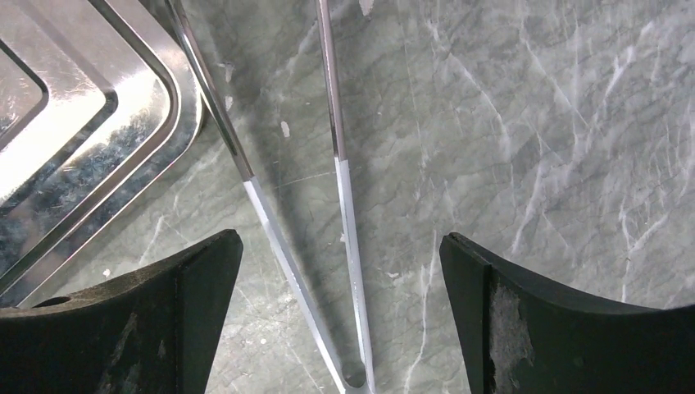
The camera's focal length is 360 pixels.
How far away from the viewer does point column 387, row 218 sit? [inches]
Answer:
7.8
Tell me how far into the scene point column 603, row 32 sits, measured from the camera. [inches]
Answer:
7.3
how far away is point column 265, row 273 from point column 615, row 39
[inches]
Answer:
8.9
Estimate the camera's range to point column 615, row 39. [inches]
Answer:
7.3
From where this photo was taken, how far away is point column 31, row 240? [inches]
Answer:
7.5
